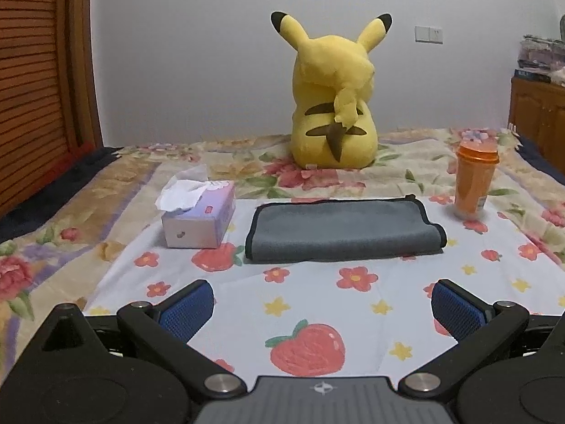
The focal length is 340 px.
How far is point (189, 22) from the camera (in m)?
1.548
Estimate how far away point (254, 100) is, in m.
1.779
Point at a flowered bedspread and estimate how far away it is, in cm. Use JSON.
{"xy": [424, 171], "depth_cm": 87.4}
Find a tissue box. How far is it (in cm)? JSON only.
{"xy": [198, 227], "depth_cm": 49.0}
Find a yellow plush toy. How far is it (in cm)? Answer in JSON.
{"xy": [333, 128], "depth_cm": 81.3}
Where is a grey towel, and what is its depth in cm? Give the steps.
Position in the image: (327, 229)
Opposite edges: (248, 235), (439, 224)
Span in the image = sqrt((439 - 248)^2 + (235 - 224)^2) = 191 px
Actual span: about 29.8 cm
Depth = focal length * actual span / span in the image = 340 * 29.8 / 191 = 53.0 cm
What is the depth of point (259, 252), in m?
0.468
